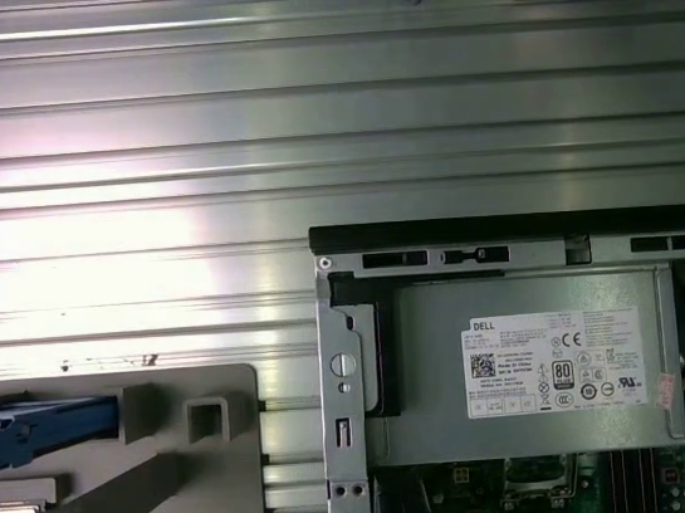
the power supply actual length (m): 0.12
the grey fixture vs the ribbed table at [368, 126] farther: ribbed table
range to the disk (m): 0.25
